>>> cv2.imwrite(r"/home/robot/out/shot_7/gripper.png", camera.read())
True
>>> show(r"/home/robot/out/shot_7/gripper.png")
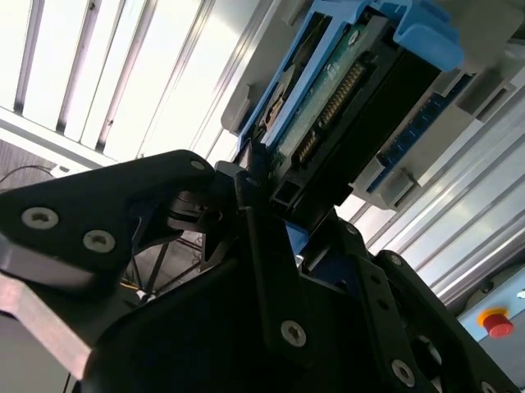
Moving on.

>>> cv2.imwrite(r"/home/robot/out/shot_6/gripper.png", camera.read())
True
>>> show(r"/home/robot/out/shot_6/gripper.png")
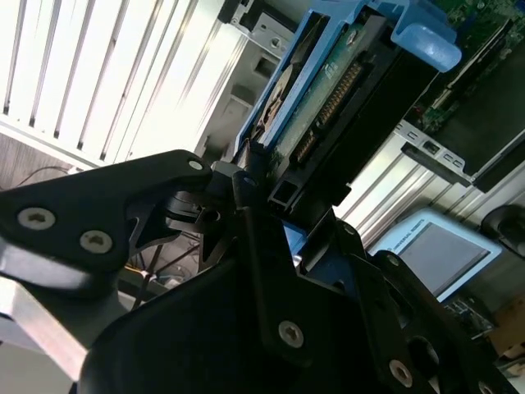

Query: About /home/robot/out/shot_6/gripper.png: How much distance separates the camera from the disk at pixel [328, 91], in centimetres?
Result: About 11.0 cm.
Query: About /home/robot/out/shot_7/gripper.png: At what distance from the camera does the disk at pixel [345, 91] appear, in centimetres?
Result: Estimated at 10.1 cm.
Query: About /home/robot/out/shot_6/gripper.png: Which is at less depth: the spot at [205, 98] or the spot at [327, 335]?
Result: The spot at [327, 335] is nearer.
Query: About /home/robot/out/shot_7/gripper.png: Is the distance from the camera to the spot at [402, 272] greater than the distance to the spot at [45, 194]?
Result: Yes
